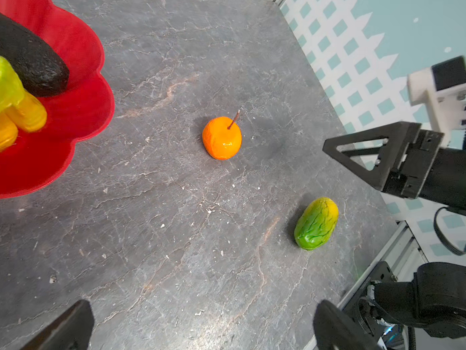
> Am I to the right of the red bowl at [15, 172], meaning I should slide left? Reply YES or NO.
YES
> how far is the red bowl in front of gripper along the direction its pointing
11.8cm
> Lateral shift needed to align the end effector with the glossy green-yellow oblong fruit?
19.1cm to the right
> need to line up on the small orange, how much each way
3.2cm to the right and 0.1cm up
> How far should the end effector advance along its axis to be level with the glossy green-yellow oblong fruit?
23.5cm
